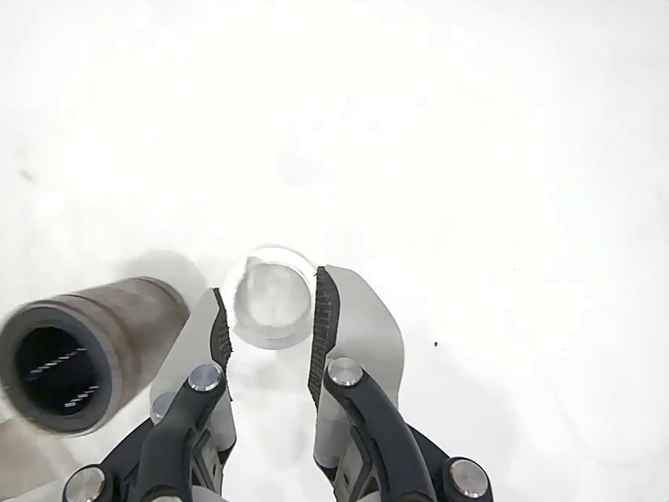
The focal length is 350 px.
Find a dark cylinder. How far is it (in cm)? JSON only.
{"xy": [103, 331], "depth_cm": 12.4}
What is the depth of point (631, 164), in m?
0.158
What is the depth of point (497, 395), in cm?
18.1
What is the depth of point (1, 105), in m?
0.180
